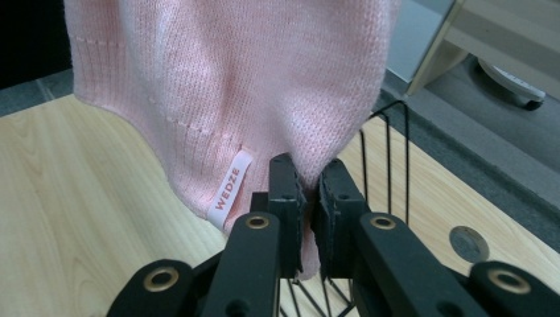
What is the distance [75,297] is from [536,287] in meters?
0.369

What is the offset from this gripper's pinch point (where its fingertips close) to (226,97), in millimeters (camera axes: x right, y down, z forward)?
(-35, -37, 31)

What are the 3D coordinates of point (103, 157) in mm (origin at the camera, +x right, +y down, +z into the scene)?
(-245, -1, 397)

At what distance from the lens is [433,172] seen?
429 mm

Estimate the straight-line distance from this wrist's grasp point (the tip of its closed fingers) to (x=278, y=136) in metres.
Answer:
0.020

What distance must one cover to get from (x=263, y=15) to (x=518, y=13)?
130.2 centimetres

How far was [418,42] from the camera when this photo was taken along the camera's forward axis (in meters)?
1.287

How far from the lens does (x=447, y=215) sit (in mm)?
386

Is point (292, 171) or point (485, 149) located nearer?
point (292, 171)

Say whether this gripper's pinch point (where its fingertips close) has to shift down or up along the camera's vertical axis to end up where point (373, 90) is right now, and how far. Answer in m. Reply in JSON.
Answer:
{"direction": "up", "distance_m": 0.027}

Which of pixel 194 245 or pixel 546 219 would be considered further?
pixel 546 219

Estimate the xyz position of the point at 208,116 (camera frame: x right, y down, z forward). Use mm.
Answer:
(-36, -21, 144)

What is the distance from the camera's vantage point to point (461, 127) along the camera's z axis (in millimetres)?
1343

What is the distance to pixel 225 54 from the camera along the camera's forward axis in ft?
0.430

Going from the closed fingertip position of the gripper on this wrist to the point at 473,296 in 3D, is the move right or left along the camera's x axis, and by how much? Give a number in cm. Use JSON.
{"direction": "right", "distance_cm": 3.0}

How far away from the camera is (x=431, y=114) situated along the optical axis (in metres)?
1.388

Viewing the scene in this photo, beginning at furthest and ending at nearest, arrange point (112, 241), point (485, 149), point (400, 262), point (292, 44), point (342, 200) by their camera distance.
point (485, 149) → point (112, 241) → point (292, 44) → point (342, 200) → point (400, 262)

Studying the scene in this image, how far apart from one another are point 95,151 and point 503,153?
4.991 ft

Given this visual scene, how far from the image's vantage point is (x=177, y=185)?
170mm

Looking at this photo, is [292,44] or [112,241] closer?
[292,44]

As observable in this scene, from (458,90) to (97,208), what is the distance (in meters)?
1.714

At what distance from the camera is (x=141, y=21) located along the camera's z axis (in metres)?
0.125

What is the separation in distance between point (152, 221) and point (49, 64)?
4.221ft

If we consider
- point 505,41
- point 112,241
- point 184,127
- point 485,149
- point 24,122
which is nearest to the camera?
point 184,127

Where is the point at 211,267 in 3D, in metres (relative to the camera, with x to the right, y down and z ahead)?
(-0.016, 0.026, 0.067)

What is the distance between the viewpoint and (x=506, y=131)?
1.349m

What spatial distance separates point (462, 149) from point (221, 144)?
138.9 cm
